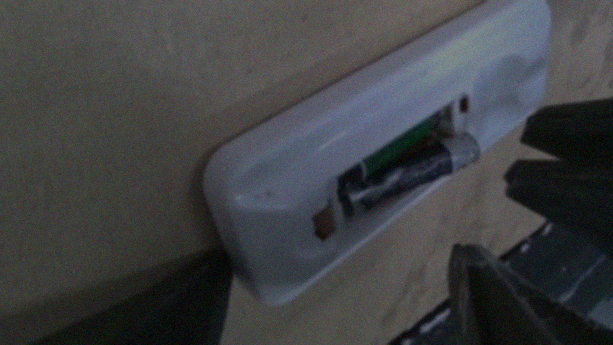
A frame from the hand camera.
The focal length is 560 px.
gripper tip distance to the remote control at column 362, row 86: 4.4 centimeters.
